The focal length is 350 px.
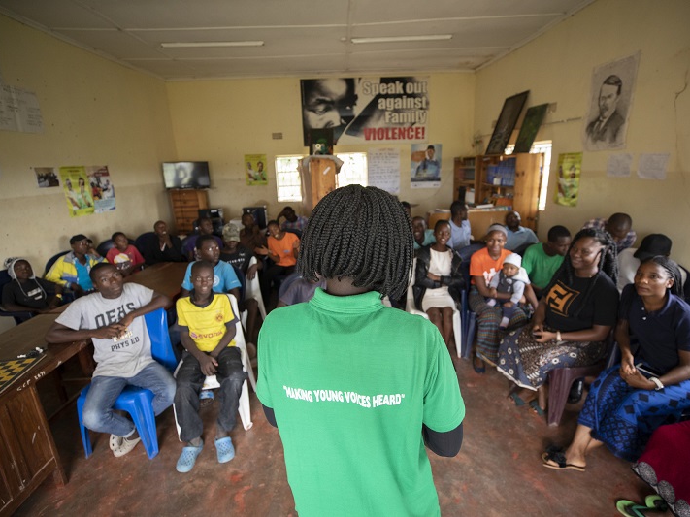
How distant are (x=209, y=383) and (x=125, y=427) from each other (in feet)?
1.77

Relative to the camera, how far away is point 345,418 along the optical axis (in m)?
0.74

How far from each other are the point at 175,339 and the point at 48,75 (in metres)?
3.62

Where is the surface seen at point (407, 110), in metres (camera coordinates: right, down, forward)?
(1.20, -2.86, 6.75)

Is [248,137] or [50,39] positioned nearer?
[50,39]

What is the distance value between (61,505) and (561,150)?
548 centimetres

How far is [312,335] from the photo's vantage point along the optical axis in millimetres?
728

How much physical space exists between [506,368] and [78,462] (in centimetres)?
299

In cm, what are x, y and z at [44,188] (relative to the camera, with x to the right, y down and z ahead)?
(-336, -78, 398)

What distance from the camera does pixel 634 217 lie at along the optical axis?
328cm

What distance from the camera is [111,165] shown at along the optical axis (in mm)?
5072

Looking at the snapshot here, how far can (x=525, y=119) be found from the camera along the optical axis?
16.1 ft

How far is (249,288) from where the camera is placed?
12.3ft

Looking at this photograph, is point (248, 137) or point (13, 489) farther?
point (248, 137)

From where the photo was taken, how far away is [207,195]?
702 centimetres

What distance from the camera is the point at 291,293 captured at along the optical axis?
3.07 meters

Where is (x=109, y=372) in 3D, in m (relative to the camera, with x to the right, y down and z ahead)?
(-1.53, 0.74, 2.30)

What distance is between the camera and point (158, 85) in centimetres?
638

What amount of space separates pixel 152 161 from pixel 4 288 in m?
3.46

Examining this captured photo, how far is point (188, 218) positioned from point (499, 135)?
18.5 feet

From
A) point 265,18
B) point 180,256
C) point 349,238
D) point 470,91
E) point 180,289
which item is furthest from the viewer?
point 470,91

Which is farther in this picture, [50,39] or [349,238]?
[50,39]

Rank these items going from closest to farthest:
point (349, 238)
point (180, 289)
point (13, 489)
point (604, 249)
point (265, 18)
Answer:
point (349, 238), point (13, 489), point (604, 249), point (180, 289), point (265, 18)
